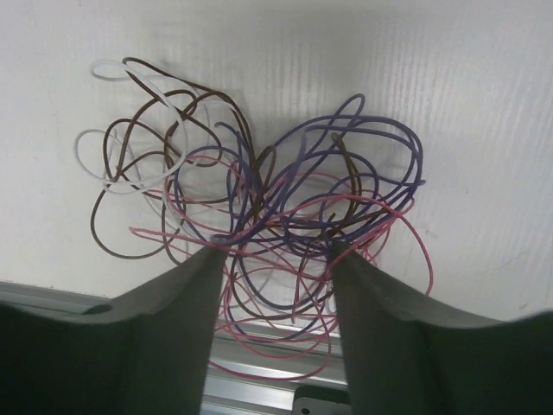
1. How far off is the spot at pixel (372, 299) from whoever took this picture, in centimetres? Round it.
I'd estimate 8 cm.
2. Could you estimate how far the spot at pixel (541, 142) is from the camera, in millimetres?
Somewhere near 169 mm.
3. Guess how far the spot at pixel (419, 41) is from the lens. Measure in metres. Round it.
Roughly 0.16 m.
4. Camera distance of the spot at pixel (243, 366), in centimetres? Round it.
Looks like 26 cm.
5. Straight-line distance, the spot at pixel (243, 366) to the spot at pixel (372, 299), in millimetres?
Estimated: 203 mm.
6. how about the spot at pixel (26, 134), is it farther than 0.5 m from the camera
No
